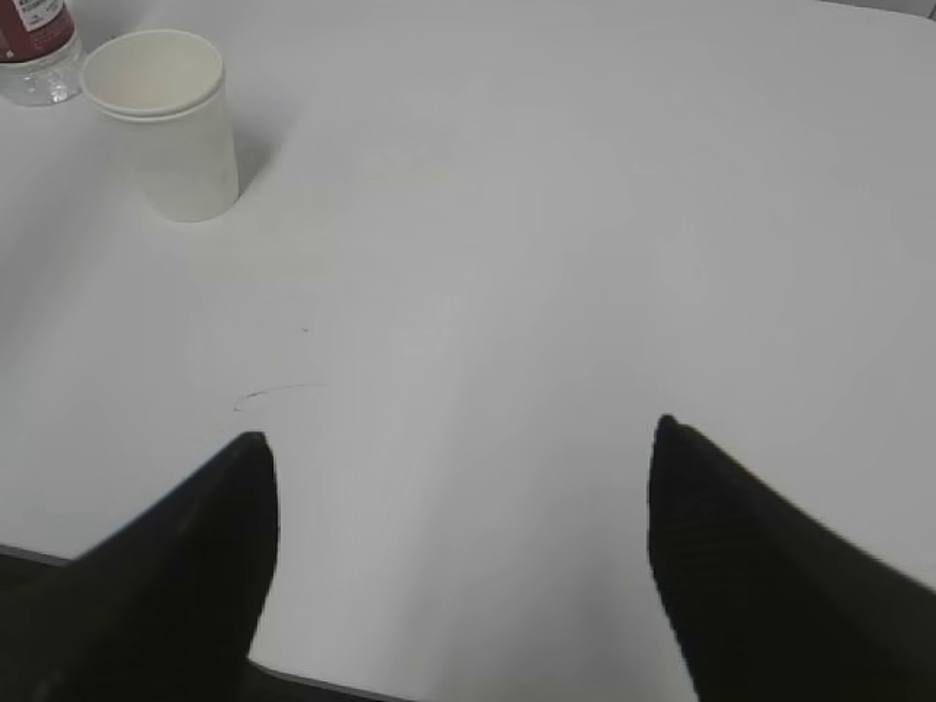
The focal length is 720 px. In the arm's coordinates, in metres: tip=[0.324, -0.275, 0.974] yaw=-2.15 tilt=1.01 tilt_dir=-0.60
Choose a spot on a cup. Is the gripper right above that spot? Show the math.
Cup: pixel (167, 123)
Spot straight below the gripper: (433, 673)
Error right in the image ~ -0.143 m
Error up in the image ~ 0.251 m
Image right, in the arm's axes = (cos(yaw), sin(yaw)) = (cos(-2.15), sin(-2.15)) = (-0.547, -0.837)
Image up, in the arm's axes = (-sin(yaw), cos(yaw)) = (0.837, -0.547)
Move = error right * image right + error up * image up = -0.143 * (-0.547, -0.837) + 0.251 * (0.837, -0.547) = (0.288, -0.018) m
Target = tip + move = (0.324, -0.275) + (0.288, -0.018) = (0.612, -0.293) m
Length of the move = sqrt(0.288**2 + (-0.018)**2) = 0.289 m
Lined up (within 0.02 m)? 0.289 >= 0.02, so no
